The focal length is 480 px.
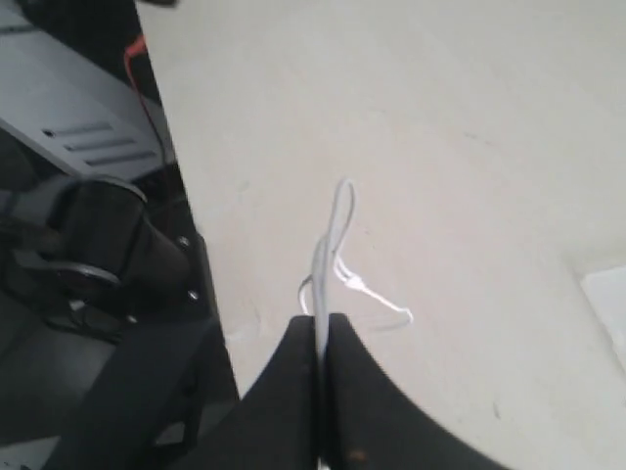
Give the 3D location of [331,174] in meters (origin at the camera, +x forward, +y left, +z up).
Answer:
(0.592, -0.025, 0.051)

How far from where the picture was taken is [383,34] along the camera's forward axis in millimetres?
689

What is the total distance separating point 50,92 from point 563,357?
1.270 meters

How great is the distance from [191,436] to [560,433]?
42.8 centimetres

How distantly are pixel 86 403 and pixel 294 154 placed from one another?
14.69 inches

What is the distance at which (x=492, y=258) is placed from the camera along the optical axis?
19.46 inches

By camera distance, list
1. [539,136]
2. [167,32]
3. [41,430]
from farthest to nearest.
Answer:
1. [41,430]
2. [167,32]
3. [539,136]

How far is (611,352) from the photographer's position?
42.9 centimetres

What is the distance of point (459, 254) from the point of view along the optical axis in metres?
0.504

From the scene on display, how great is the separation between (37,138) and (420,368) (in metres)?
1.236

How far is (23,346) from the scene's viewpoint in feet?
4.956

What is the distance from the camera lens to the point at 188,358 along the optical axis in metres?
0.515

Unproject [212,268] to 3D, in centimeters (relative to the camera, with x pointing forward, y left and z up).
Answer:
(56.7, 11.6, -6.2)

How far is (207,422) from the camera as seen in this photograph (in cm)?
62.3

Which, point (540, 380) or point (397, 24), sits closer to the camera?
point (540, 380)

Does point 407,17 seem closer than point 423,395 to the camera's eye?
No

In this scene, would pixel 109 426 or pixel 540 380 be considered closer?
pixel 540 380

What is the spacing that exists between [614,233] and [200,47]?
2.070ft

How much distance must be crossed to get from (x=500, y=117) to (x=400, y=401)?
55.8cm

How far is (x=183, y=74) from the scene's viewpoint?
2.471 ft

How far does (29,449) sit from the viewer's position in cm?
58.6

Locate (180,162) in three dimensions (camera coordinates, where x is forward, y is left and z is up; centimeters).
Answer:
(66.3, 17.9, 7.4)

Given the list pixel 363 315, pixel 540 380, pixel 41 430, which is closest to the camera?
pixel 540 380
